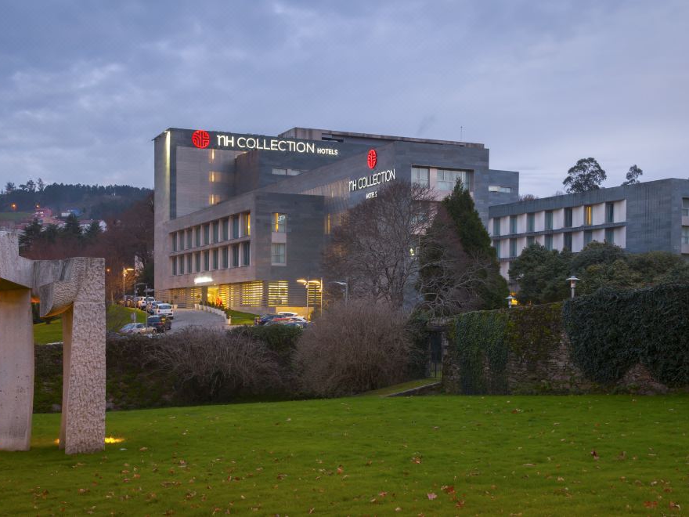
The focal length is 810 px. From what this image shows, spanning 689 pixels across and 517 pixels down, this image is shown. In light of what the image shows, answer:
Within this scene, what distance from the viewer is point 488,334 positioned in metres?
29.9

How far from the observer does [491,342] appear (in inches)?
1164

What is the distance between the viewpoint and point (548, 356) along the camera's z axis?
1038 inches

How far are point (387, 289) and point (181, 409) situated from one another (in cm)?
2358

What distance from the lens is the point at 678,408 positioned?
18.7 m

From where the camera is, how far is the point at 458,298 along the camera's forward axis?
164 ft

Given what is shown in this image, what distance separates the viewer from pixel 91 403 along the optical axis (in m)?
15.5

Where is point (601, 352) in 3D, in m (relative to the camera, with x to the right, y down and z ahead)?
(7.59, 2.76, 23.70)

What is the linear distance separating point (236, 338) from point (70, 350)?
25640mm

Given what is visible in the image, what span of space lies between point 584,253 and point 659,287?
4692cm

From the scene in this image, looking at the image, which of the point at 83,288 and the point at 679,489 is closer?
the point at 679,489

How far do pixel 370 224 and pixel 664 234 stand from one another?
1467 inches

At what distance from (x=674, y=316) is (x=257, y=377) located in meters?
23.6

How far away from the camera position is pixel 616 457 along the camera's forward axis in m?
13.1

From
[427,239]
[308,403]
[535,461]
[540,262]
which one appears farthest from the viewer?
[540,262]

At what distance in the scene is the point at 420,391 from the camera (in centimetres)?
3341

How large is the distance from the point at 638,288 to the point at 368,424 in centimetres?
955

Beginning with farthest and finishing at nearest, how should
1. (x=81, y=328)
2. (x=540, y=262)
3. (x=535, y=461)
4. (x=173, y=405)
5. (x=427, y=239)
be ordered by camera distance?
(x=540, y=262)
(x=427, y=239)
(x=173, y=405)
(x=81, y=328)
(x=535, y=461)

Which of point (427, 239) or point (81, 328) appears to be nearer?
point (81, 328)

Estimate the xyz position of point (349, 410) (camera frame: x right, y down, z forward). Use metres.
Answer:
(0.15, 4.31, 22.94)

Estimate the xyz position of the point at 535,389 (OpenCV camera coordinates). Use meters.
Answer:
(6.37, 4.36, 26.71)

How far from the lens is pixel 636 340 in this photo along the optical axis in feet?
74.8
